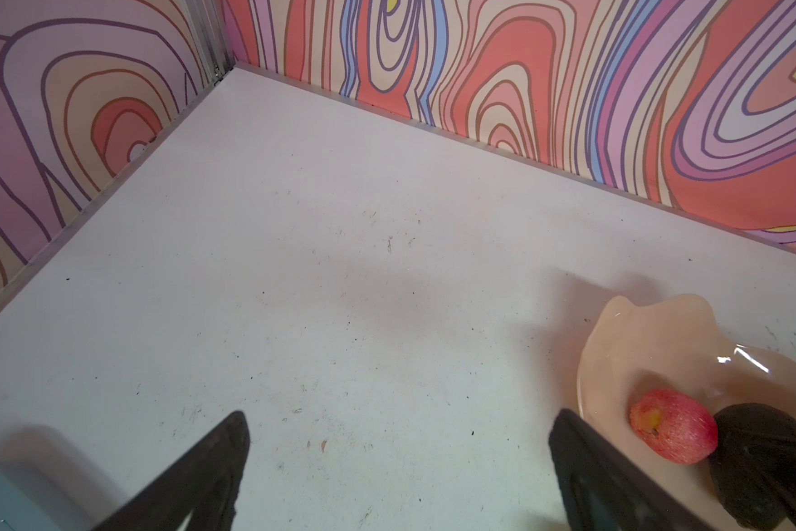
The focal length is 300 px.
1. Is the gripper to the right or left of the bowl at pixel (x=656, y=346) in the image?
Left.
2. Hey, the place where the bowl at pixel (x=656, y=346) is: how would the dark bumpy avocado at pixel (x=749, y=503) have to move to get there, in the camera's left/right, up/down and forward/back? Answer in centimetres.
0.4cm left; 9.2cm up; 8.1cm forward.
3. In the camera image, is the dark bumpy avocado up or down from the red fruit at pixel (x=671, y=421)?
Down.
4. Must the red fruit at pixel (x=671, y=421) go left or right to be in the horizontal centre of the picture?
Left.
